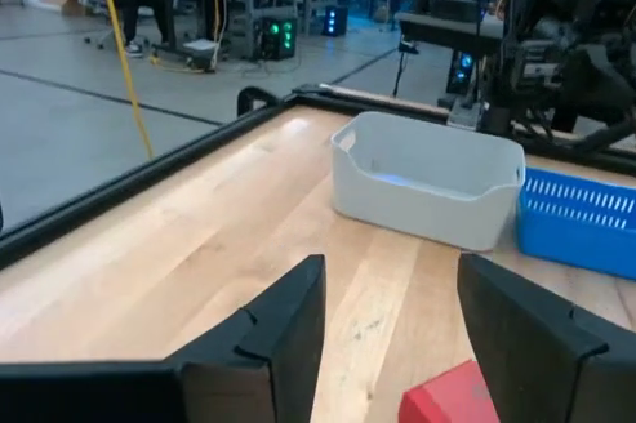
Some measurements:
**Question:** Suppose the picture is shown in a mirror. Does the red block at (449,399) then appear on the right?
**Answer:** no

**Question:** The blue tray at (599,227) lands on which side, left or right, if the image is flipped top-to-bottom?
**Answer:** right

